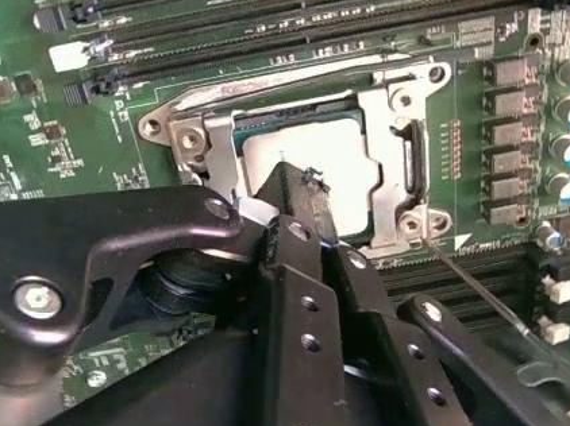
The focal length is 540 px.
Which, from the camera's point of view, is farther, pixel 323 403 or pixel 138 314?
pixel 138 314

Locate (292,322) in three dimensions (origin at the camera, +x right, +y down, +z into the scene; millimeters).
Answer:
(1, 18, 85)

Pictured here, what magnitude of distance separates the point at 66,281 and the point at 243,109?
4.37 inches

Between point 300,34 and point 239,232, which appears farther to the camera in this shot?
point 300,34

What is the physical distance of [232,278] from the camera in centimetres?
11.2

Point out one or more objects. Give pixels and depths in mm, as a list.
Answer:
- thin lever rod (486, 293): 216 mm
- cpu (318, 159): 181 mm

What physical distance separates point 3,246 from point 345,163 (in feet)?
0.418

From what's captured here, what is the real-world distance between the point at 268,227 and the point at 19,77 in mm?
101

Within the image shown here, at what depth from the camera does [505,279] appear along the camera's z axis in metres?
0.218

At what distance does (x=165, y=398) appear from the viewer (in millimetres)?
68

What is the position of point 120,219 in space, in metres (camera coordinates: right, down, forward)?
(-0.029, 0.001, 0.093)

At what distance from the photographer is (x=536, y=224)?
0.212 meters

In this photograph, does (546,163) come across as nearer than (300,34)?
No

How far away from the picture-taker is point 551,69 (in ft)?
0.604

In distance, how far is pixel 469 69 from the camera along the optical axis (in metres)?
0.181

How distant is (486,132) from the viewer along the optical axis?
0.619 ft

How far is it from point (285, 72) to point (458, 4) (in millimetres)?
57

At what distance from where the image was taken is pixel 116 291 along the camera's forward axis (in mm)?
95
